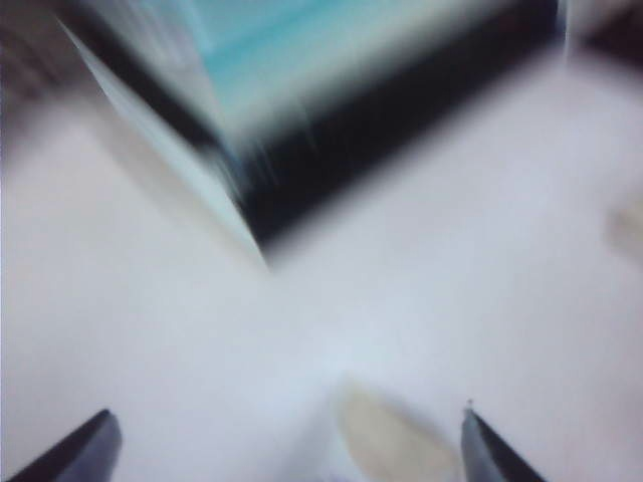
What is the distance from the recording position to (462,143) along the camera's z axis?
318 millimetres

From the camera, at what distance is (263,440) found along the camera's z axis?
0.687 ft

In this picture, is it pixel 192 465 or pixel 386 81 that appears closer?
pixel 192 465

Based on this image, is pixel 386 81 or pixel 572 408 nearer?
pixel 572 408

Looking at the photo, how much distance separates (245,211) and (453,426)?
0.147m

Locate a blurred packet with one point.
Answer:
(391, 442)

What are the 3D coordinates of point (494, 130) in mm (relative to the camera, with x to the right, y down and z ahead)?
(116, -79, 323)

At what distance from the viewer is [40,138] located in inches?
14.31

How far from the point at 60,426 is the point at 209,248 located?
0.118 meters

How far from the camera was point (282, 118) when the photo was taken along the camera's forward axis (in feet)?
0.823

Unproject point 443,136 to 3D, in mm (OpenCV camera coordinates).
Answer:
(79, -74, 318)

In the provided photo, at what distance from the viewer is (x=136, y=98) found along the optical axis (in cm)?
29.7

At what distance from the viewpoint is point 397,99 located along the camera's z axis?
0.284 m

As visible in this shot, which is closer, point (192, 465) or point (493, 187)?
point (192, 465)

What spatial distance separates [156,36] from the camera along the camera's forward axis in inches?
9.13

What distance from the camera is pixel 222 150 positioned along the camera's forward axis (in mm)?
248

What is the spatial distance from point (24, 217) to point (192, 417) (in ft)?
0.649

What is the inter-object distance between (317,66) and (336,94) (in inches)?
0.73
